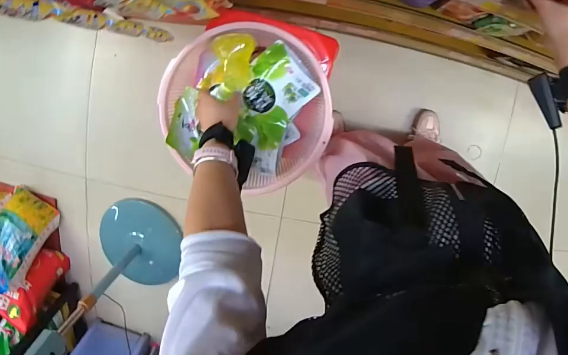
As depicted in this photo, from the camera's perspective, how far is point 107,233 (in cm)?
136.9

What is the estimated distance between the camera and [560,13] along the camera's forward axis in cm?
31.1

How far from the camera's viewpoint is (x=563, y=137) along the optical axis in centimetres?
35.8

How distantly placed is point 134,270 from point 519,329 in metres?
1.33

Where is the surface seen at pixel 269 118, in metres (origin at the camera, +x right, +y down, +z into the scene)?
(-0.027, -0.108, 0.664)

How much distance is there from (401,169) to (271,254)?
93.0cm

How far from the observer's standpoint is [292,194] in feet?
4.24

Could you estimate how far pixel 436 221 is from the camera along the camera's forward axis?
36.8 centimetres

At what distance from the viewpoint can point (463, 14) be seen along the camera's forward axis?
59.1cm

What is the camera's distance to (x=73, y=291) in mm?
1379

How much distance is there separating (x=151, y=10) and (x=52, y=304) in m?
1.41

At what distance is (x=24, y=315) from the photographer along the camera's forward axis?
1058 mm

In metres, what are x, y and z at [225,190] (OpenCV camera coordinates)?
(-0.066, 0.015, 0.410)

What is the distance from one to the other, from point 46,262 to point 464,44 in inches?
69.03

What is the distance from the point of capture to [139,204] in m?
1.43

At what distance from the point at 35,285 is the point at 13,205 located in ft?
1.07

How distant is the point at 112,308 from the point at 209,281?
1.47 m

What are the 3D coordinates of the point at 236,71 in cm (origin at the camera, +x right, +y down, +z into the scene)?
(-8.8, -19.1, 63.7)
